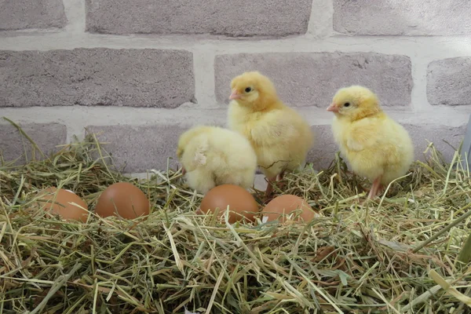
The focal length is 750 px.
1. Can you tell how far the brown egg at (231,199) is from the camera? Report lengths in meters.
0.671 m
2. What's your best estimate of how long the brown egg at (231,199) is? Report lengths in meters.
0.050 m
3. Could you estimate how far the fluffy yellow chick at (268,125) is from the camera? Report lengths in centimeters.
74.0 cm
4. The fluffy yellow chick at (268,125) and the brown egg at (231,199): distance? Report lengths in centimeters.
10.5 cm
